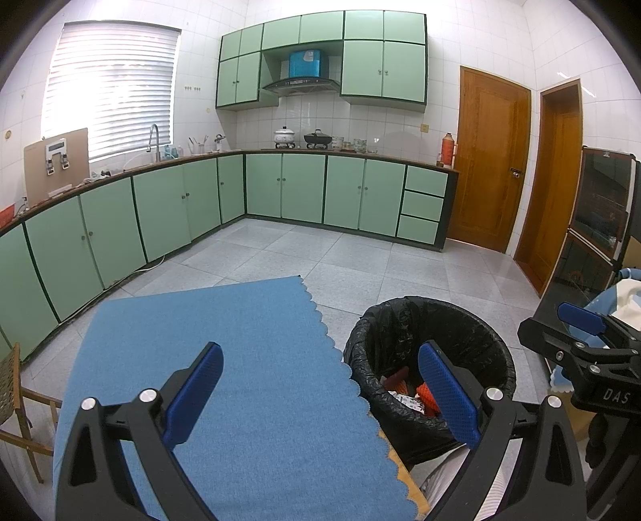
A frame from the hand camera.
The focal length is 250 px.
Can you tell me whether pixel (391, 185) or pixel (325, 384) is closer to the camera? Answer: Pixel (325, 384)
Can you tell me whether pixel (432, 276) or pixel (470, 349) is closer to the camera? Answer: Pixel (470, 349)
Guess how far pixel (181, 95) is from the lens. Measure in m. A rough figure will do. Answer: 1.7 m
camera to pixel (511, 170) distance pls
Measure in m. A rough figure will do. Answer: 1.8 m
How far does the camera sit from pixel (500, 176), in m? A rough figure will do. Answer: 1.9 m
